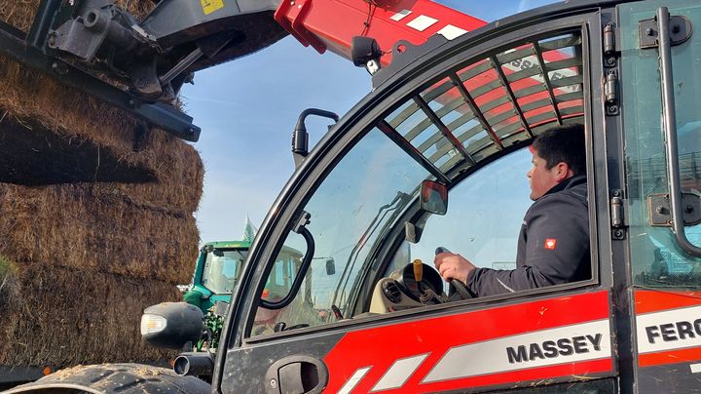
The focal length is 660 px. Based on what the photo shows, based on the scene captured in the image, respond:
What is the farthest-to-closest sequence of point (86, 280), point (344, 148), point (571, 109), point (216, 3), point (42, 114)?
point (86, 280)
point (42, 114)
point (216, 3)
point (571, 109)
point (344, 148)

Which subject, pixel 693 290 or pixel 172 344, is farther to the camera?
pixel 172 344

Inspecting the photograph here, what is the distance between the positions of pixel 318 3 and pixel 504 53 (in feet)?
5.22

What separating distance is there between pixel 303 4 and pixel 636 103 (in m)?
2.24

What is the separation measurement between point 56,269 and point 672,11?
509 centimetres

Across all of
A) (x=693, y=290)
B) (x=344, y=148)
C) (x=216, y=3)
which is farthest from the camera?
(x=216, y=3)

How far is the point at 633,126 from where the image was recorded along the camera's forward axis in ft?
6.02

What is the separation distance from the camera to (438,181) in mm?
3486

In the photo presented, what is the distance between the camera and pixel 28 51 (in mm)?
4141

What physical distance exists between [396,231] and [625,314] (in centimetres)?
179

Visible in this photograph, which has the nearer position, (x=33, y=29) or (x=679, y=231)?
(x=679, y=231)

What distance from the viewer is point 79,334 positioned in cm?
554

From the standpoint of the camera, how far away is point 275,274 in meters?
2.42

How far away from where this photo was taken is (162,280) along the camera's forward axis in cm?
662

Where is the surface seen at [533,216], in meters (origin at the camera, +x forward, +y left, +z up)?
(2.26, -0.63, -0.07)

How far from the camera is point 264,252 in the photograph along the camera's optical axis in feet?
7.50

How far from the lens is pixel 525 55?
93.0 inches

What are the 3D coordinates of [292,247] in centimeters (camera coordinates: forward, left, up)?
(241, 21, -18)

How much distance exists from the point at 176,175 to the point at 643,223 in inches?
207

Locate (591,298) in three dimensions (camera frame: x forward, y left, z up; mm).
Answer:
(1745, -637, -269)

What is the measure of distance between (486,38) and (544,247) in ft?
2.28

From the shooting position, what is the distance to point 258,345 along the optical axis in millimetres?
2199

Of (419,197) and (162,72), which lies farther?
(162,72)
